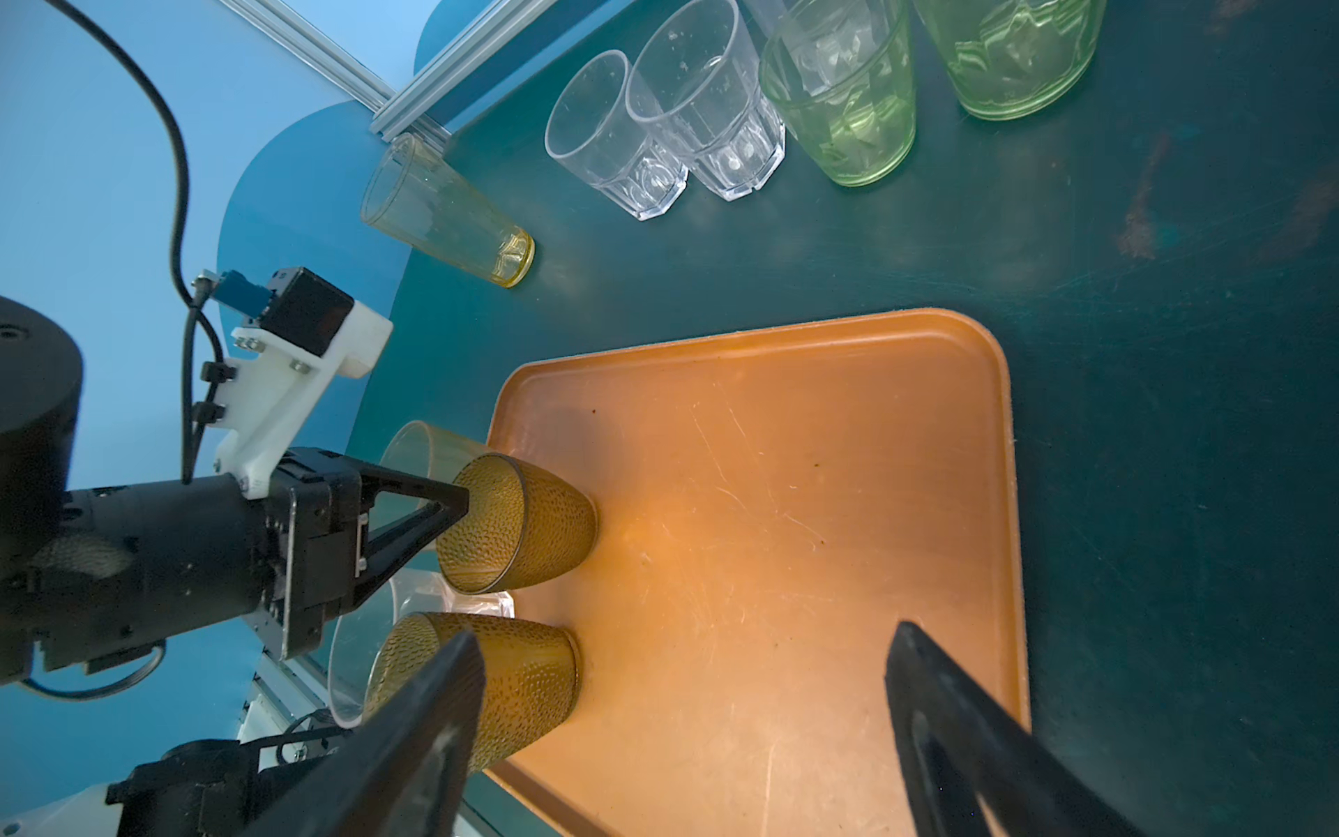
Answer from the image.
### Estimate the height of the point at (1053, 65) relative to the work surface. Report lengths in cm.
about 2.2 cm

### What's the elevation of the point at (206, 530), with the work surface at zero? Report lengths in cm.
about 19.9 cm

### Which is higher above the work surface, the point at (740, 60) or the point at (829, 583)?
the point at (740, 60)

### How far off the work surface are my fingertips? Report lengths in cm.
about 15.9 cm

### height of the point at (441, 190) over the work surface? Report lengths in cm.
about 10.6 cm

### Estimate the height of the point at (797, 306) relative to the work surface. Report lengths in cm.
about 0.0 cm

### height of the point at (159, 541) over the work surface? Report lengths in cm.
about 21.0 cm

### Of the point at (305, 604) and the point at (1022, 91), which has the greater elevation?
the point at (305, 604)

